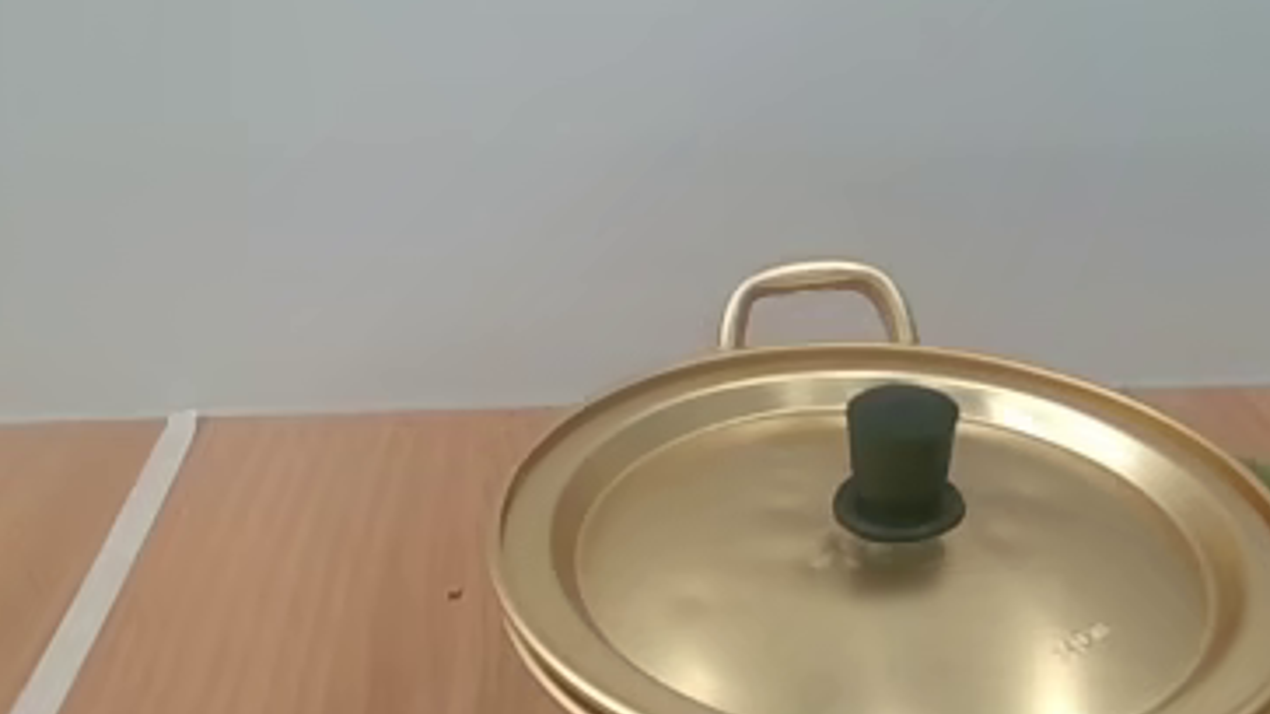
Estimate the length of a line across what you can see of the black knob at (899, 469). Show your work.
Physical span: about 3.6 cm
Edge pixels: (899, 383), (899, 551)
Apparent span = 551 - 383 = 168 px
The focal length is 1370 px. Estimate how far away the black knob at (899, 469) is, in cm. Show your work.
Distance = focal length * physical span / apparent span = 1370 * 3.6 / 168 = 29.4 cm
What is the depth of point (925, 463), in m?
0.276
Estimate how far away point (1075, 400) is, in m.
0.338
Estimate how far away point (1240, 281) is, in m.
0.486
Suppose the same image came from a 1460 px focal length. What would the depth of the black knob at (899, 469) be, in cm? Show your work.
Distance = focal length * physical span / apparent span = 1460 * 3.6 / 168 = 31.3 cm
